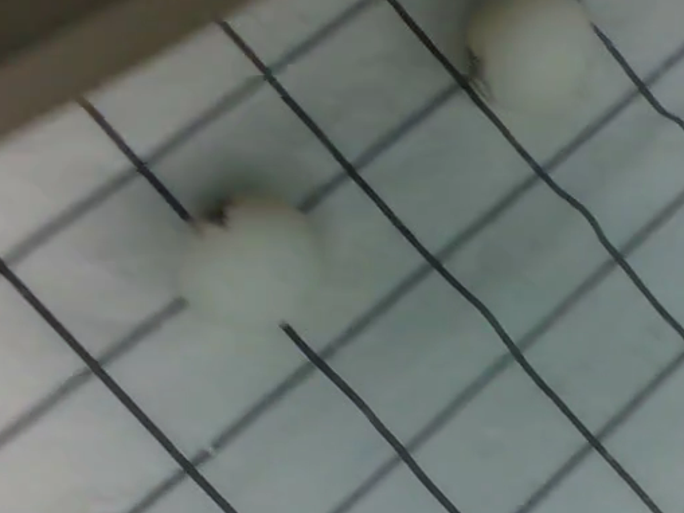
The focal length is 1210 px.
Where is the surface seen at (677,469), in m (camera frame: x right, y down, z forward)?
(0.106, 0.067, 0.371)

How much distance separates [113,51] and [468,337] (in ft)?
0.471

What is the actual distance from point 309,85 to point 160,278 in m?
0.076

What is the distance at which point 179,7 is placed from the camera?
0.935 feet

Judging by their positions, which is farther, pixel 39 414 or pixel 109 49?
pixel 39 414

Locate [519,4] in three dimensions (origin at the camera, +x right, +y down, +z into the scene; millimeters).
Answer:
(53, -75, 363)

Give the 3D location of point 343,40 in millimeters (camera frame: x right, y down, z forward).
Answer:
(1, -67, 385)

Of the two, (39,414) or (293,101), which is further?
(293,101)

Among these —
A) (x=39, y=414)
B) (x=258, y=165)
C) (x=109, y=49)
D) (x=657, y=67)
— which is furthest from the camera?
(x=657, y=67)

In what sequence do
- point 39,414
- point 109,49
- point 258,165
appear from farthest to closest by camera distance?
point 258,165
point 39,414
point 109,49

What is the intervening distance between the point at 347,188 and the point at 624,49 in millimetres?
108

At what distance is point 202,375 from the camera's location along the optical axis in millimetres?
352

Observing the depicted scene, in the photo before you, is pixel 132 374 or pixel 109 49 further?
pixel 132 374

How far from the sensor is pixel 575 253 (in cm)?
38.2

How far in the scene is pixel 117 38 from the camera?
0.280 m

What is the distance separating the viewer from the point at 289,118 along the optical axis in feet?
1.232

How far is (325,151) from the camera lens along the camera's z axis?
375mm

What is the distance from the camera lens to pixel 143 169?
0.361m

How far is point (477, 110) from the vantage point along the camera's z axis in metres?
0.387

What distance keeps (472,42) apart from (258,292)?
105 mm

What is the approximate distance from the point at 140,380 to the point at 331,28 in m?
0.124

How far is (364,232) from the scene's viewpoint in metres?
0.371

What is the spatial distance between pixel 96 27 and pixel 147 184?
0.292ft
